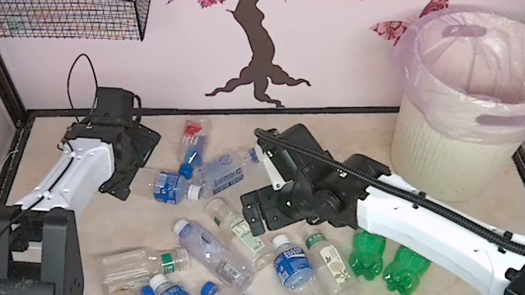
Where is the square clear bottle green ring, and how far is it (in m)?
(127, 269), 0.951 m
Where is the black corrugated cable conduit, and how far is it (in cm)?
(378, 189), 58.7 cm
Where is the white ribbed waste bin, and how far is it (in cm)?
(436, 162), 99.3 cm
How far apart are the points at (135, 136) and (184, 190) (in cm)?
17.0
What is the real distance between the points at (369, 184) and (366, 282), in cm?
41.4
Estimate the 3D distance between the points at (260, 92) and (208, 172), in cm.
29.3
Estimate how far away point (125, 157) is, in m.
0.77
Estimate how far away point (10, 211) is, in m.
0.54
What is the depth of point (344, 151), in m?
1.13
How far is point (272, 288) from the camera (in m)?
0.95
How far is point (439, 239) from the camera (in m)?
0.53
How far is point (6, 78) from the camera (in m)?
1.16
